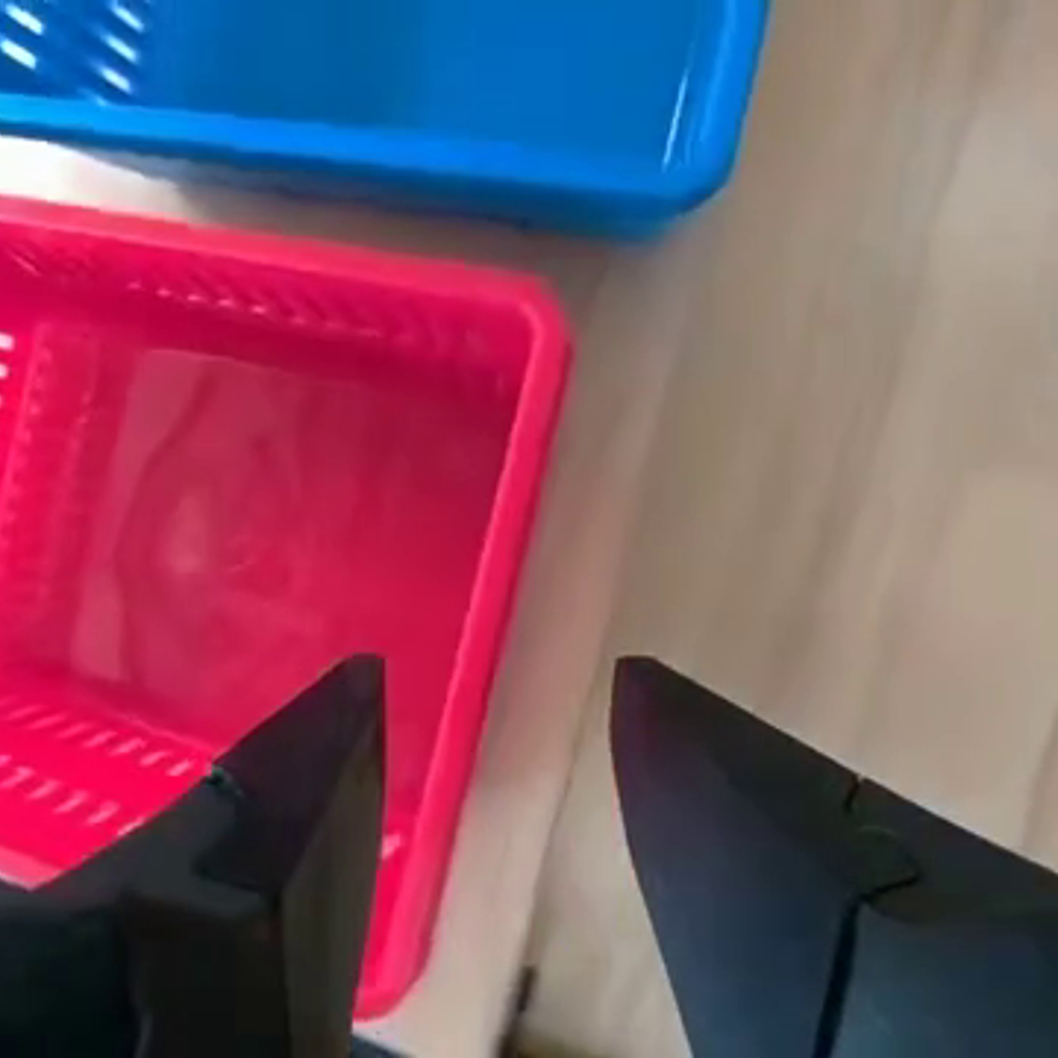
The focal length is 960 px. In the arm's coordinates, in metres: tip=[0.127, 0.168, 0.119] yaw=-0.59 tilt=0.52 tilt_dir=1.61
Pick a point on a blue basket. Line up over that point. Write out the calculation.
Blue basket: at (545, 113)
Where the gripper would land: (652, 646)
Error right in the picture ≈ -0.020 m
Error up in the picture ≈ 0.130 m
Picture right, in the arm's axes = (cos(yaw), sin(yaw)) = (cos(-0.59), sin(-0.59)) = (0.831, -0.556)
Picture up, in the arm's axes = (-sin(yaw), cos(yaw)) = (0.556, 0.831)
Move = error right × picture right + error up × picture up = -0.020 × (0.831, -0.556) + 0.130 × (0.556, 0.831) = (0.056, 0.119) m
Target = tip + move = (0.127, 0.168) + (0.056, 0.119) = (0.183, 0.287) m
Distance to move = √(0.056² + 0.119²) = 0.132 m
Lined up already (within 0.02 m)? 0.132 ≥ 0.02, so no
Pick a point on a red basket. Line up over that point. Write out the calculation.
Red basket: at (145, 456)
Where the gripper would land: (652, 646)
Error right in the picture ≈ -0.141 m
Error up in the picture ≈ 0.055 m
Picture right, in the arm's axes = (cos(yaw), sin(yaw)) = (cos(-0.59), sin(-0.59)) = (0.831, -0.556)
Picture up, in the arm's axes = (-sin(yaw), cos(yaw)) = (0.556, 0.831)
Move = error right × picture right + error up × picture up = -0.141 × (0.831, -0.556) + 0.055 × (0.556, 0.831) = (-0.087, 0.124) m
Target = tip + move = (0.127, 0.168) + (-0.087, 0.124) = (0.040, 0.292) m
Distance to move = √((-0.087)² + 0.124²) = 0.151 m
Lined up already (within 0.02 m)? 0.151 ≥ 0.02, so no
